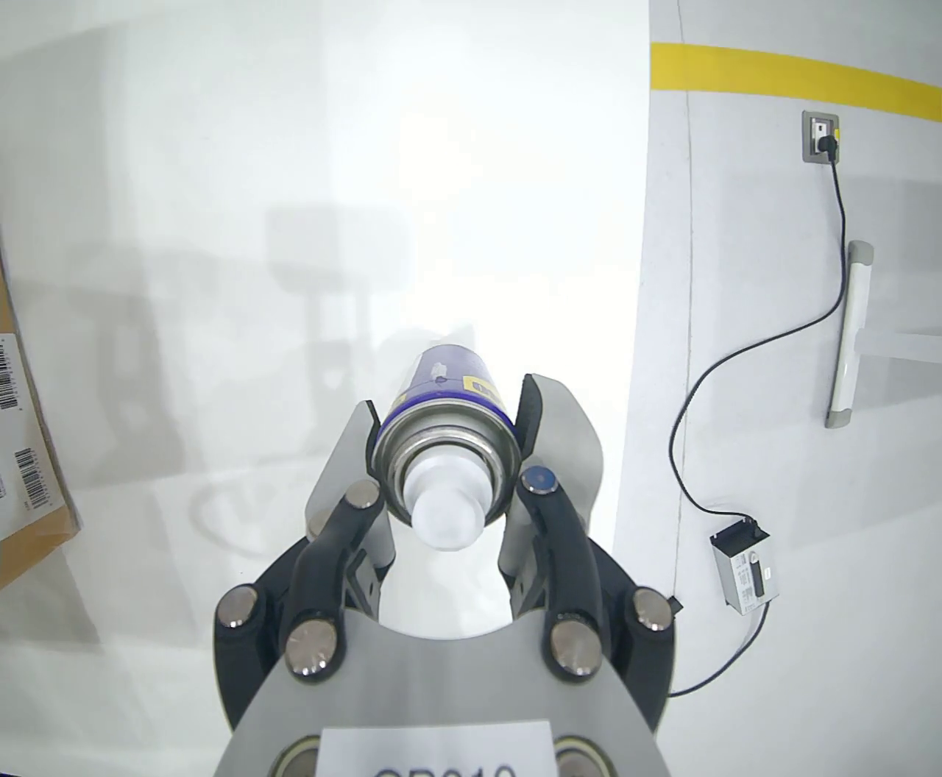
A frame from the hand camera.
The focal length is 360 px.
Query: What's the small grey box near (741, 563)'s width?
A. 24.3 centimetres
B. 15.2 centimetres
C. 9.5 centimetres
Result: B.
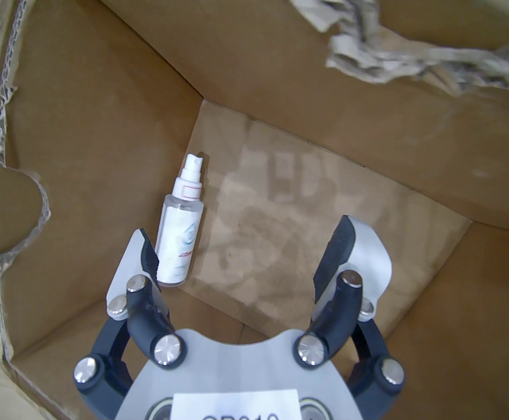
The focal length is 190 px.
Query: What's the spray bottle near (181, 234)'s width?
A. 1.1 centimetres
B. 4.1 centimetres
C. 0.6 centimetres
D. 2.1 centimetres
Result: B.
